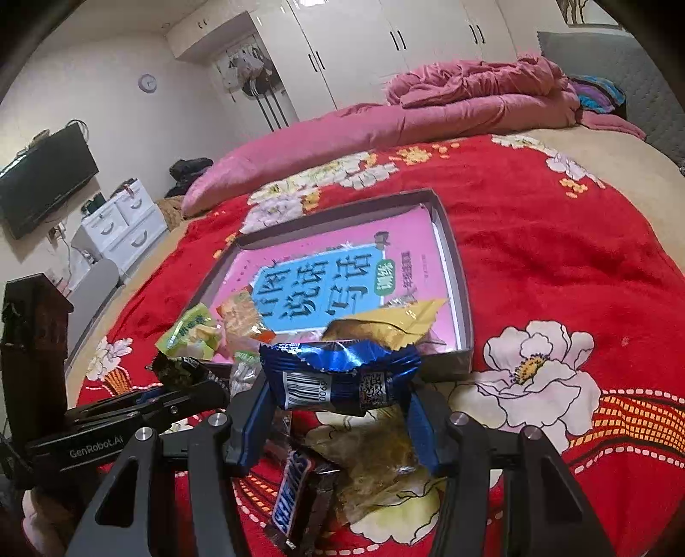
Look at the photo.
Of the surface at (231, 134) and the surface at (144, 155), the more distant from the viewpoint is the surface at (231, 134).
The surface at (363, 309) has a depth from the camera of 0.23 metres.
Looking at the surface at (254, 124) and the surface at (172, 198), what sits nearer the lens is the surface at (172, 198).
The surface at (160, 109) appears at a camera distance of 1.54 metres.
The actual distance between the surface at (172, 198) and the surface at (363, 309) is close to 1.94 metres.
In camera coordinates, the surface at (333, 355) has a depth of 0.10 metres.
The straight-line distance between the surface at (144, 155) and the surface at (333, 355) is 2.48 metres.
